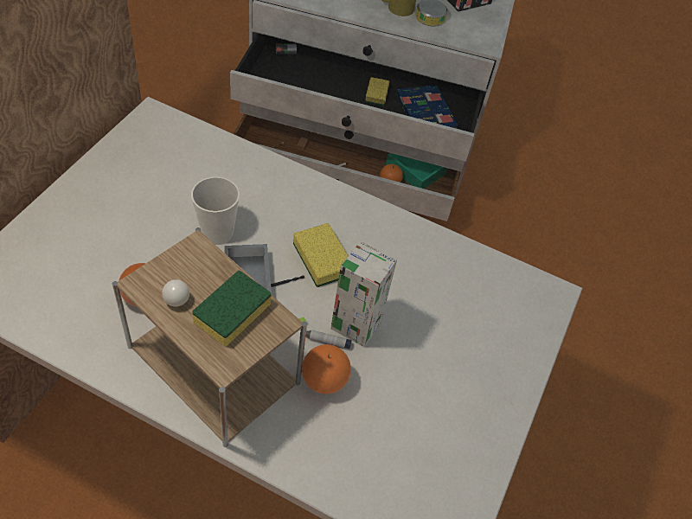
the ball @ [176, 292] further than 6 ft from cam no
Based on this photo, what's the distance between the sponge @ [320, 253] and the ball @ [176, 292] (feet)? approximately 1.2 ft
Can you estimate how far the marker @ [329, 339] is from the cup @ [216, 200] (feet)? approximately 1.2 ft
